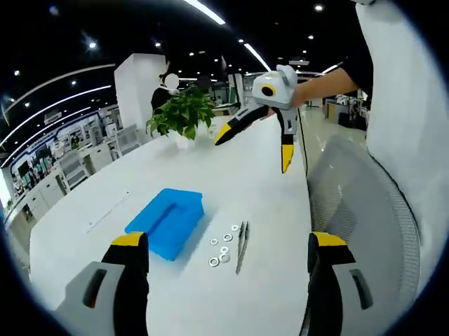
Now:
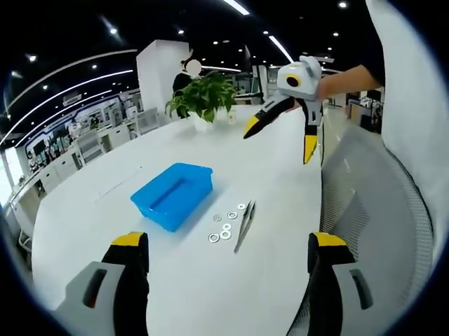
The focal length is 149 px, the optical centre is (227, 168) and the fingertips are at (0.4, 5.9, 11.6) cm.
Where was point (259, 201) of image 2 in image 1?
[251, 221]
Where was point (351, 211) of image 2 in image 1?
[338, 217]
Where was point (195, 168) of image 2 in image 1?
[184, 193]
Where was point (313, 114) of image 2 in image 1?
[289, 122]
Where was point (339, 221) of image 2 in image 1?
[328, 228]
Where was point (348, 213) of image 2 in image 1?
[336, 219]
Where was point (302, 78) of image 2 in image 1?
[277, 87]
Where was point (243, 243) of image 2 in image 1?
[242, 263]
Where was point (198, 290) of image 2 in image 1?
[205, 312]
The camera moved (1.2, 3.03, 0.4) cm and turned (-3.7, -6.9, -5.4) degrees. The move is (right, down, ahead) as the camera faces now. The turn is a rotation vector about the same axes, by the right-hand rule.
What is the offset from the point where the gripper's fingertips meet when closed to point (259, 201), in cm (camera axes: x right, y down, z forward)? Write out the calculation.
In image 1: (251, 221)
Lens distortion: too large to triangulate
Depth by eye: about 30.3 cm
Right of the camera: about 6.7 cm
Down from the camera: about 7.0 cm
From the fingertips = (right, down, depth) - fingertips = (6.7, 7.0, 30.3) - (0.4, 5.9, 11.6) = (6.3, 1.1, 18.7) cm
Would closing now pinch that exact spot? no
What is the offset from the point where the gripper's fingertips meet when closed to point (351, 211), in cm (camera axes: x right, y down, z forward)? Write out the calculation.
In image 1: (338, 217)
Lens distortion: too large to triangulate
Depth by eye: about 20.5 cm
Right of the camera: about 24.1 cm
Down from the camera: about 8.4 cm
From the fingertips = (right, down, depth) - fingertips = (24.1, 8.4, 20.5) - (0.4, 5.9, 11.6) = (23.7, 2.5, 8.9) cm
Would closing now pinch that exact spot? no
